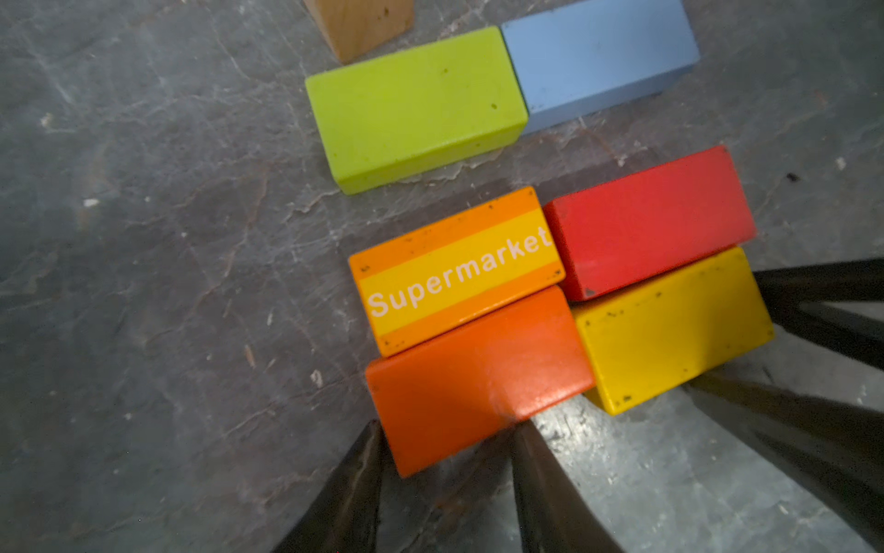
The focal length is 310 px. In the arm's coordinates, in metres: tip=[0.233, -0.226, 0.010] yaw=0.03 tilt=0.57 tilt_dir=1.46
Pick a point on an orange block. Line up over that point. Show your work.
Orange block: pixel (478, 378)
Spot straight below the gripper: (446, 442)
Gap right in the image: about 0.008 m
Gap up in the image: about 0.021 m
Image right, in the arm's axes = (cos(yaw), sin(yaw)) = (cos(0.03), sin(0.03)) = (1.000, 0.030)
Image up, in the arm's axes = (-sin(yaw), cos(yaw)) = (-0.030, 1.000)
Move = gap right * image right + gap up * image up = 0.008 * (1.000, 0.030) + 0.021 * (-0.030, 1.000) = (0.007, 0.021) m
Goal = tip + move = (0.233, -0.226) + (0.007, 0.021) = (0.240, -0.205) m
Length of the move = sqrt(0.007^2 + 0.021^2) = 0.022 m
Lined up before the move (within 0.02 m)? 0.022 >= 0.02, so no
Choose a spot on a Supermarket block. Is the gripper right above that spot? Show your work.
Supermarket block: pixel (457, 270)
Spot straight below the gripper: (446, 442)
Gap right in the image: about 0.002 m
Gap up in the image: about 0.049 m
Image right, in the arm's axes = (cos(yaw), sin(yaw)) = (cos(0.03), sin(0.03)) = (1.000, 0.030)
Image up, in the arm's axes = (-sin(yaw), cos(yaw)) = (-0.030, 1.000)
Move = gap right * image right + gap up * image up = 0.002 * (1.000, 0.030) + 0.049 * (-0.030, 1.000) = (0.001, 0.049) m
Goal = tip + move = (0.233, -0.226) + (0.001, 0.049) = (0.234, -0.177) m
Length of the move = sqrt(0.001^2 + 0.049^2) = 0.049 m
Lined up (within 0.02 m)? 0.049 >= 0.02, so no
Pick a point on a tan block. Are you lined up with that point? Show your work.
Tan block: pixel (363, 24)
Spot straight below the gripper: (446, 442)
Gap right in the image: about -0.026 m
Gap up in the image: about 0.120 m
Image right, in the arm's axes = (cos(yaw), sin(yaw)) = (cos(0.03), sin(0.03)) = (1.000, 0.030)
Image up, in the arm's axes = (-sin(yaw), cos(yaw)) = (-0.030, 1.000)
Move = gap right * image right + gap up * image up = -0.026 * (1.000, 0.030) + 0.120 * (-0.030, 1.000) = (-0.030, 0.119) m
Goal = tip + move = (0.233, -0.226) + (-0.030, 0.119) = (0.203, -0.107) m
Length of the move = sqrt((-0.030)^2 + 0.119^2) = 0.123 m
Lined up (within 0.02 m)? 0.123 >= 0.02, so no
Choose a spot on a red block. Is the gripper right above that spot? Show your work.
Red block: pixel (650, 220)
Spot straight below the gripper: (446, 442)
Gap right in the image: about 0.062 m
Gap up in the image: about 0.063 m
Image right, in the arm's axes = (cos(yaw), sin(yaw)) = (cos(0.03), sin(0.03)) = (1.000, 0.030)
Image up, in the arm's axes = (-sin(yaw), cos(yaw)) = (-0.030, 1.000)
Move = gap right * image right + gap up * image up = 0.062 * (1.000, 0.030) + 0.063 * (-0.030, 1.000) = (0.060, 0.065) m
Goal = tip + move = (0.233, -0.226) + (0.060, 0.065) = (0.293, -0.161) m
Length of the move = sqrt(0.060^2 + 0.065^2) = 0.088 m
Lined up (within 0.02 m)? 0.088 >= 0.02, so no
